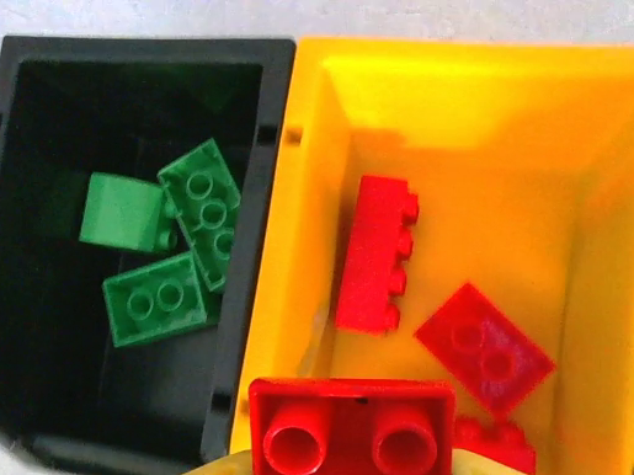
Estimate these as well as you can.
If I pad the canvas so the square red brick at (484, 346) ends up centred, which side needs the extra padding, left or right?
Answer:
right
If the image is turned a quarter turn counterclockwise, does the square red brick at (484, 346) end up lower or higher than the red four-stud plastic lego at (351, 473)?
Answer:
higher
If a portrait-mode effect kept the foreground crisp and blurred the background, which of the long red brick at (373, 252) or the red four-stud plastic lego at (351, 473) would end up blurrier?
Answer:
the long red brick
